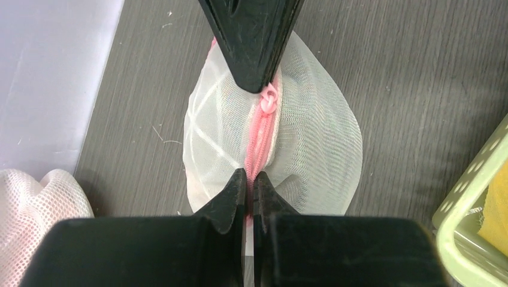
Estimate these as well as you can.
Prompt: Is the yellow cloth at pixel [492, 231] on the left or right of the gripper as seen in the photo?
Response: Right

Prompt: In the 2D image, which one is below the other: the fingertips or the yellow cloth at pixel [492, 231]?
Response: The yellow cloth at pixel [492, 231]

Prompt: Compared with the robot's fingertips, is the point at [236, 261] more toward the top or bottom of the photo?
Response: Bottom

